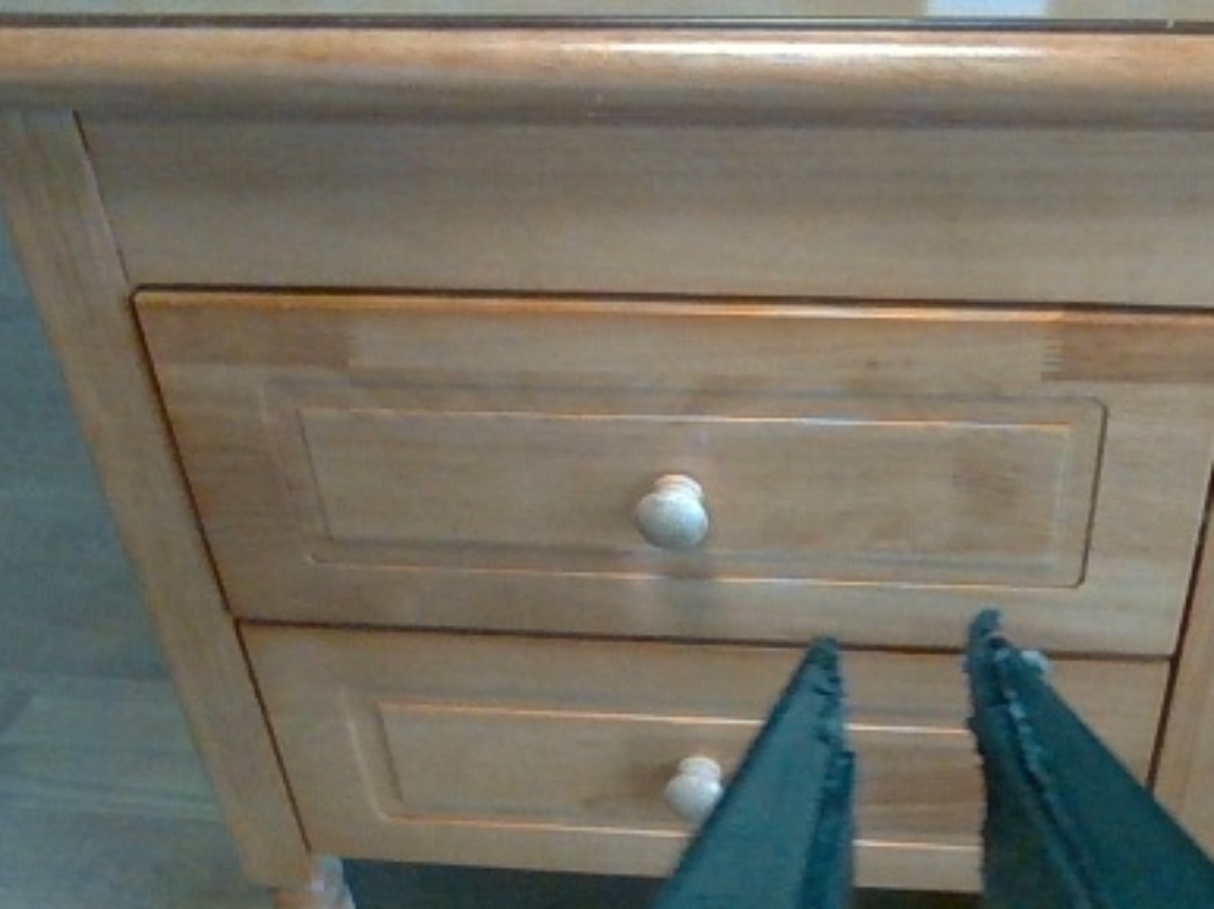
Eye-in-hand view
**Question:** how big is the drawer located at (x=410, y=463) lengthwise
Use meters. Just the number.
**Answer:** 0.365

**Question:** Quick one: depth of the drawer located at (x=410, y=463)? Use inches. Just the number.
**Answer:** 17.7

